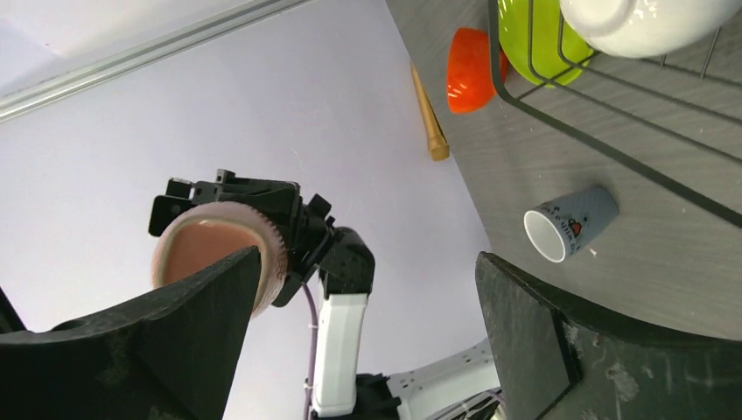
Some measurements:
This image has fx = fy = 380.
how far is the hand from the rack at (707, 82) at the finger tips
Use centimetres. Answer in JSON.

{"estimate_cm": 31.9}

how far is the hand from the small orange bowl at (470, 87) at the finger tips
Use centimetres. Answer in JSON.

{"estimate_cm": 38.5}

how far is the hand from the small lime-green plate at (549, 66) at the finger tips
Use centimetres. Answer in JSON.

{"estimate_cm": 38.1}

